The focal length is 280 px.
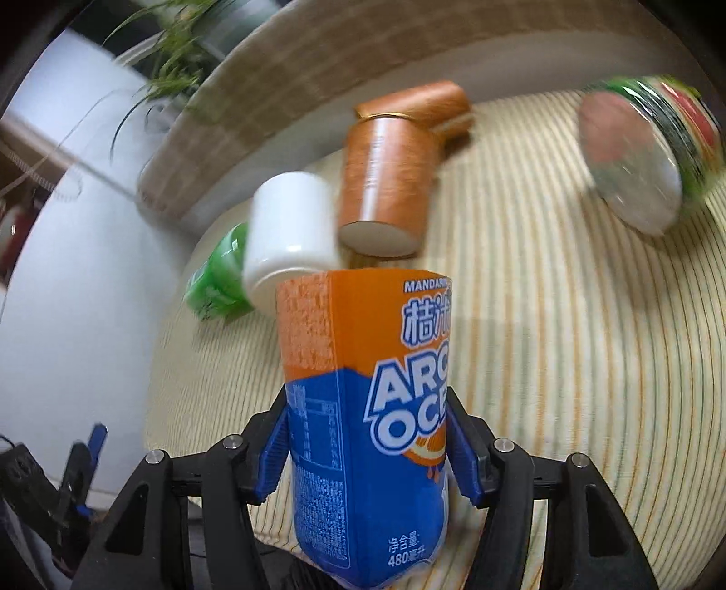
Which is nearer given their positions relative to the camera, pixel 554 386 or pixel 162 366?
pixel 554 386

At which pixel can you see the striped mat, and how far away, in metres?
(545, 363), 0.124 metres

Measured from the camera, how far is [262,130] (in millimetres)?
325

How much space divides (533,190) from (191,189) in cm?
52.0

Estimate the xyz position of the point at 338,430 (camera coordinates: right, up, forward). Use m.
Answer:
(-0.006, -0.033, 0.071)

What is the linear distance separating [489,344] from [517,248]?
0.218 ft

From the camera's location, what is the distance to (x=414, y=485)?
0.234ft

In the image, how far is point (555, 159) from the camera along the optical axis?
0.523 feet

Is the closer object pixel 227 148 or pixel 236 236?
pixel 236 236

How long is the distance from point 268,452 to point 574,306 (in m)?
0.163

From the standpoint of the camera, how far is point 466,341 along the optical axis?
155mm

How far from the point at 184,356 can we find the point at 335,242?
0.286 m

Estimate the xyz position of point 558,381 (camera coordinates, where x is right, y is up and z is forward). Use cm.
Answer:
(10.3, -3.7, 11.6)

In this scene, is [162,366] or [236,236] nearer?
[236,236]

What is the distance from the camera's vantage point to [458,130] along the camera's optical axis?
0.213 m

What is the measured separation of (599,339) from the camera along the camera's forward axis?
0.356 feet

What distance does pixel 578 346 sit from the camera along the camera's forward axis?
11.5 centimetres

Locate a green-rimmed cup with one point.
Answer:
(649,150)

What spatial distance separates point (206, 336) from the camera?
0.313m
